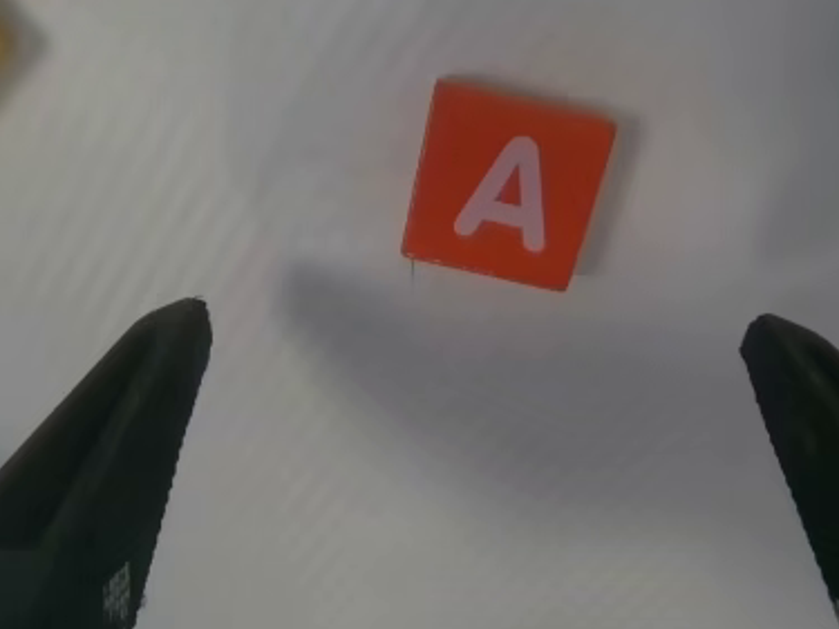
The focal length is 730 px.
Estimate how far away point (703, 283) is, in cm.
14.1
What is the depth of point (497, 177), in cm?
11.9
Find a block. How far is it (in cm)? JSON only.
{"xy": [511, 166], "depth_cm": 11.9}
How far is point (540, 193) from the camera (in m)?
0.12
